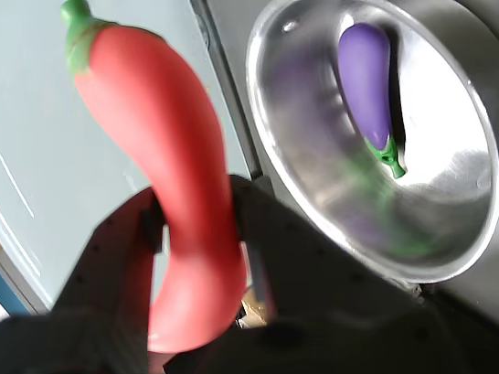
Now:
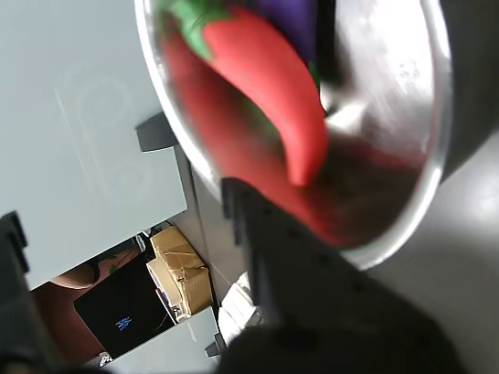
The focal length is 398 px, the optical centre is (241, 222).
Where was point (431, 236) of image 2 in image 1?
[493, 248]
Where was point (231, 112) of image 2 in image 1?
[337, 180]
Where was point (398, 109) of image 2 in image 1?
[458, 160]
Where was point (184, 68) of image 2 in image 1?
[297, 150]
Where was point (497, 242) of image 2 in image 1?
out of view
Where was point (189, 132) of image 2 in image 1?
[310, 201]
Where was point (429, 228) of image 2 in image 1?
[491, 242]
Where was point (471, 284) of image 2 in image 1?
out of view
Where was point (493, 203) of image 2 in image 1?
out of view
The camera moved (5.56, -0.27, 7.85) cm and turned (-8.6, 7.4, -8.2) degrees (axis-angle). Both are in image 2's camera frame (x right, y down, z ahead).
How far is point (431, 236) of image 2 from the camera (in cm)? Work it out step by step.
Same point in image 1: (493, 248)
Lens distortion: too large to triangulate
Depth by eye ≈ 24.1 cm
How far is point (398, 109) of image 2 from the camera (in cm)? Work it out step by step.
Same point in image 1: (458, 160)
Lens distortion: too large to triangulate
Depth by eye ≈ 21.1 cm
